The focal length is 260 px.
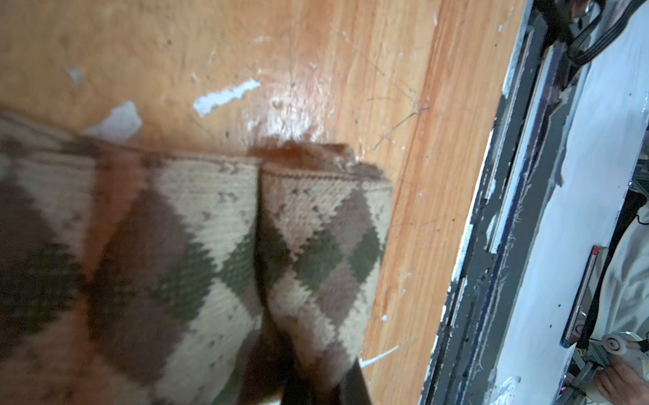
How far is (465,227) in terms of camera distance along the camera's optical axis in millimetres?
169

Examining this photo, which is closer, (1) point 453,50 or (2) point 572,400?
(1) point 453,50

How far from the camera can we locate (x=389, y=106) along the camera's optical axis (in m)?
0.106

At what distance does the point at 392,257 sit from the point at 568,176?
0.244 metres

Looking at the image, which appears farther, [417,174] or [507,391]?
[507,391]

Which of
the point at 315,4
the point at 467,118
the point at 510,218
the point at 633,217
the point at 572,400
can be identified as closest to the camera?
the point at 315,4

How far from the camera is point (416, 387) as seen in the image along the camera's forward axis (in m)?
0.168

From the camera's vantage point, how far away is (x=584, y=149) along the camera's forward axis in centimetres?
26.7

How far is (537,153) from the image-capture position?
0.662 ft

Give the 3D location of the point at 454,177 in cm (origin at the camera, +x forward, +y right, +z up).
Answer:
(14.3, 6.9, 1.2)

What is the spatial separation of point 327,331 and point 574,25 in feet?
0.795

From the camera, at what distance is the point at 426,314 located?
15.6cm

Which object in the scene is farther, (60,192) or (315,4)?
(315,4)

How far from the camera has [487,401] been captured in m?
0.258

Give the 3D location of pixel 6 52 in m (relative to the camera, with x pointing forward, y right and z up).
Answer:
(0.049, -0.059, 0.026)

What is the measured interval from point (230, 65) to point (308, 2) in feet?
0.101

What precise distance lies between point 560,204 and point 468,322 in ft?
0.524

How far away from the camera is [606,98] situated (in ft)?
0.900

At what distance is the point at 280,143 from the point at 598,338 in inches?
40.60

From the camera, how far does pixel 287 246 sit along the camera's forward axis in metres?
0.067

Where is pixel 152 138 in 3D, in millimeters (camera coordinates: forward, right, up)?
(64, -42, 15)

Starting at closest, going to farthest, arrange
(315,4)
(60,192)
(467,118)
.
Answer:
(60,192), (315,4), (467,118)

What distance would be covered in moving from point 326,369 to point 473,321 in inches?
7.16
